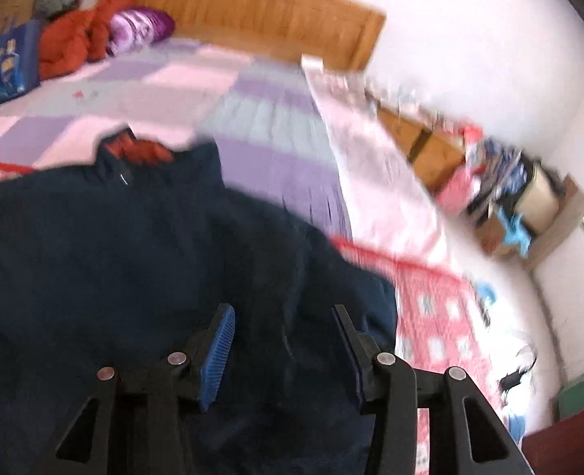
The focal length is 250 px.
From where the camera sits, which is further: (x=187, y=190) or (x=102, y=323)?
(x=187, y=190)

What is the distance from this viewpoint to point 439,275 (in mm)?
431

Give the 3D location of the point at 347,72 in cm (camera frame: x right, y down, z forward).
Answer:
(38.0, -112.0, 139.9)

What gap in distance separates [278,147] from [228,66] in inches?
29.08

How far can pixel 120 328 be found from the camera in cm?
16.0

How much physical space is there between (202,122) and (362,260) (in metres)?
0.45

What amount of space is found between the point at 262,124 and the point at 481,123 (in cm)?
222.4

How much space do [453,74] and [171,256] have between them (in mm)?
2209

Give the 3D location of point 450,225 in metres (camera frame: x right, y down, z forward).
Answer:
(1.288, -0.102, 1.728)

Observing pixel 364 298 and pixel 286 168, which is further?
pixel 286 168

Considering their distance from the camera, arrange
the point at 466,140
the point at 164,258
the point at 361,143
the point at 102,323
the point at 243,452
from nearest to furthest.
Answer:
1. the point at 243,452
2. the point at 102,323
3. the point at 164,258
4. the point at 361,143
5. the point at 466,140

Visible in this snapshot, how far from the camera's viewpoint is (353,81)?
137.5cm

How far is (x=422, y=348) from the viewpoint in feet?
0.98

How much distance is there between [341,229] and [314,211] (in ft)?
0.18

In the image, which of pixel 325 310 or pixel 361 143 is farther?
pixel 361 143

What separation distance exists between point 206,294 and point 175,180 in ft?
0.54

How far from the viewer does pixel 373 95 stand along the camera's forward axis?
4.324ft

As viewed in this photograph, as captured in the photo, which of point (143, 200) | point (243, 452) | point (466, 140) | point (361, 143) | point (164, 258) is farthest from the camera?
point (466, 140)

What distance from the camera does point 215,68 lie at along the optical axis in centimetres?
84.6

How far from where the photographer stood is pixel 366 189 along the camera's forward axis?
0.54m

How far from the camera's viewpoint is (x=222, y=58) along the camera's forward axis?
3.331ft

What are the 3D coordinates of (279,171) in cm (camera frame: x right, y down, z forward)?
(-2.3, -12.4, 46.0)

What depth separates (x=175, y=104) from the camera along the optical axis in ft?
1.75
